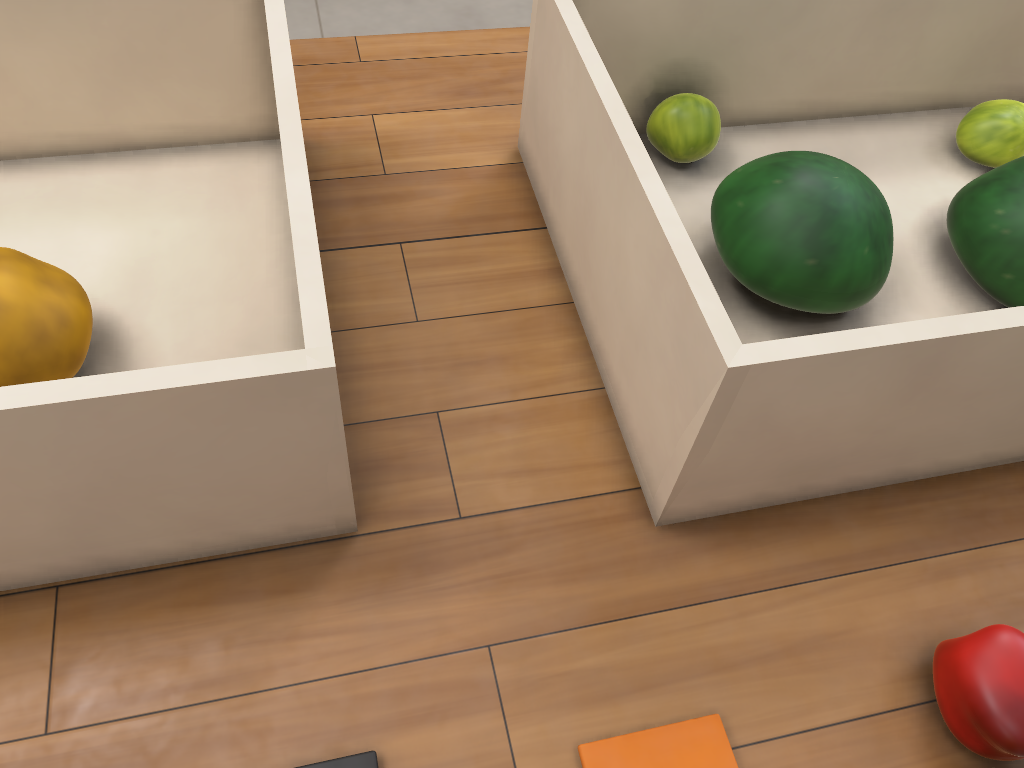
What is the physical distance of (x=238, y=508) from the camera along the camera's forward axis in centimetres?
75.3

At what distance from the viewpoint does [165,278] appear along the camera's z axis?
98.3 centimetres

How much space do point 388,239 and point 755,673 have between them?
2.132 ft

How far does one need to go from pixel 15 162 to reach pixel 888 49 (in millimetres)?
1160

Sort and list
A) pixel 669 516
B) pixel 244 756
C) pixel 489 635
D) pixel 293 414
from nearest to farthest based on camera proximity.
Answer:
pixel 293 414, pixel 244 756, pixel 489 635, pixel 669 516

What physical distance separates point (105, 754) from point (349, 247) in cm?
60.6

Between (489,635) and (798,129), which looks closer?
(489,635)

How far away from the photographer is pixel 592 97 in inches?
34.44

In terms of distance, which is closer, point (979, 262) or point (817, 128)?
point (979, 262)

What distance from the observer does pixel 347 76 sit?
1.272 m

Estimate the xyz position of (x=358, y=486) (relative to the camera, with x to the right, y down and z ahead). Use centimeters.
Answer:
(-15.4, 10.3, 86.6)

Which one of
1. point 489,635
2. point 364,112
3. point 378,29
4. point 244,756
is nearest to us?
point 244,756

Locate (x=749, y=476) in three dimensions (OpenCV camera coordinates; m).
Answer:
(0.226, 0.088, 0.822)

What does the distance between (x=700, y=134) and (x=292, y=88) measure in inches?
21.29

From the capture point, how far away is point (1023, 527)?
90.0 centimetres

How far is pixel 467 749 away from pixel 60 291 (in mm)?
569

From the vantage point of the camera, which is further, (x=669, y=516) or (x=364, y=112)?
(x=364, y=112)

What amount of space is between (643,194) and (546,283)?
0.955 ft

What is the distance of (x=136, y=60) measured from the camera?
101.4 centimetres

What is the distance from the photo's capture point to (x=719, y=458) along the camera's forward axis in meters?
0.777

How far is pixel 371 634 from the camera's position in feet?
2.548

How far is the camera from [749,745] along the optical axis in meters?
0.745

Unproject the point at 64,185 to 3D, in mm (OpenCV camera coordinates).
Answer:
(-549, -243, 1060)
